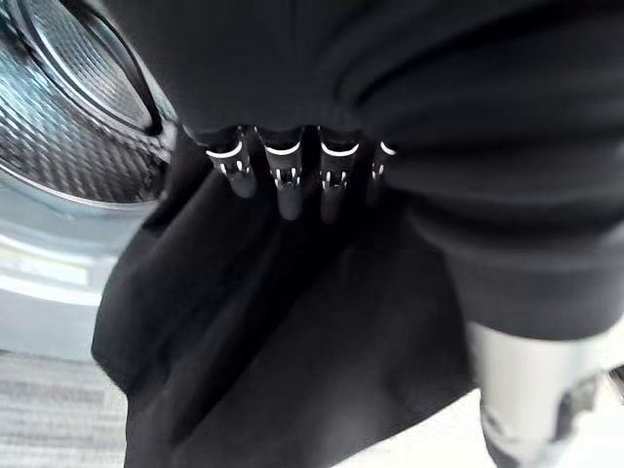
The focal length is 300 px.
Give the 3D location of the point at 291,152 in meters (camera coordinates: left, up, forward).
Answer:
(0.011, 0.038, 0.116)

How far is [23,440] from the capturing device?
0.392 meters

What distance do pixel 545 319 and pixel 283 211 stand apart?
0.121 m

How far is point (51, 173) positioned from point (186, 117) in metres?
0.375

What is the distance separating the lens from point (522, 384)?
2.80 inches

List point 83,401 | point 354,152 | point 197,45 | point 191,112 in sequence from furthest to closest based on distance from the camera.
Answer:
1. point 83,401
2. point 354,152
3. point 191,112
4. point 197,45

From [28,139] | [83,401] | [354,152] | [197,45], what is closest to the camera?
[197,45]

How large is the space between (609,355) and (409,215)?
56 mm

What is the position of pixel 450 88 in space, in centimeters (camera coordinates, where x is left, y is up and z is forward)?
(-2.1, 2.6, 4.8)

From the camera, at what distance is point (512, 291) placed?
6.5cm

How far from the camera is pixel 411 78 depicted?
50mm

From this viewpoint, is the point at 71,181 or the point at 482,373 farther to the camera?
the point at 71,181

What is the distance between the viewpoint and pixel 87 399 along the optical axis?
0.458 metres

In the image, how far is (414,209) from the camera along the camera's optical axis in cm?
7.7

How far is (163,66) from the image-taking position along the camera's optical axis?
0.063 meters

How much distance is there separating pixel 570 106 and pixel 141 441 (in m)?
0.224

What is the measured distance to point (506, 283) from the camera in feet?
0.216

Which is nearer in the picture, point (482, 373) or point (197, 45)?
point (197, 45)

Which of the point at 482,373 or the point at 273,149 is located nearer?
the point at 482,373

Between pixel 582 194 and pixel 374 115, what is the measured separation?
1.54 inches

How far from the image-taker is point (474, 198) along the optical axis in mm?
63

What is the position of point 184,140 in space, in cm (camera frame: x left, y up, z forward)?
(8.5, 7.0, 19.1)

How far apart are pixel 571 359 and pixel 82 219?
440 millimetres
